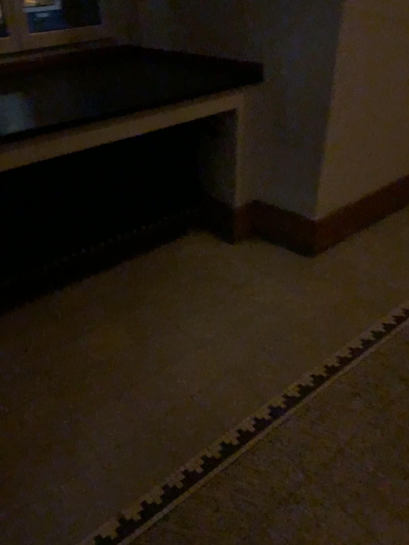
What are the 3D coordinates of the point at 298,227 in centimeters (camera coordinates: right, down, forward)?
(53, -22, 251)

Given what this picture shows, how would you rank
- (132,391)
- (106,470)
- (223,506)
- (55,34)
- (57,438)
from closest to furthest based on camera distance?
(223,506), (106,470), (57,438), (132,391), (55,34)

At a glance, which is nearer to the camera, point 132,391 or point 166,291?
point 132,391

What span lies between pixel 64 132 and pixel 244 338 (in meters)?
1.14

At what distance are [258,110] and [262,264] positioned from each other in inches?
32.1

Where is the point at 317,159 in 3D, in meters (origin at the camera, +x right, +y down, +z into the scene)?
(0.57, -0.54, 2.26)

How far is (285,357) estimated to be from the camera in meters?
1.91

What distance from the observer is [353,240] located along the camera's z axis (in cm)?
265

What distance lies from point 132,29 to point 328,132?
138cm

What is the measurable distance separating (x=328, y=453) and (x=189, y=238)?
1.52 meters

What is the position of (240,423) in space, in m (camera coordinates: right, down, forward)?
(0.14, 0.57, 1.65)

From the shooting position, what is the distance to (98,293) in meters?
2.29

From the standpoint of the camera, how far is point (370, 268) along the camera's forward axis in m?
2.43

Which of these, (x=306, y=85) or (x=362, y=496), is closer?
(x=362, y=496)

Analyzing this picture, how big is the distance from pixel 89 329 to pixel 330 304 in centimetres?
115

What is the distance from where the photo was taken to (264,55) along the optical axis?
2217 millimetres

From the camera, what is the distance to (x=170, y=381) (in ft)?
5.98

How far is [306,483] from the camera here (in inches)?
57.2

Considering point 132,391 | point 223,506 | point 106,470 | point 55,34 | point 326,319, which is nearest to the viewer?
point 223,506

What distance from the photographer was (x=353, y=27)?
1979 millimetres

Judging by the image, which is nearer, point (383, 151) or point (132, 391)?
point (132, 391)

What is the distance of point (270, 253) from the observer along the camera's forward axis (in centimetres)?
257

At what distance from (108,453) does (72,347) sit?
57 centimetres
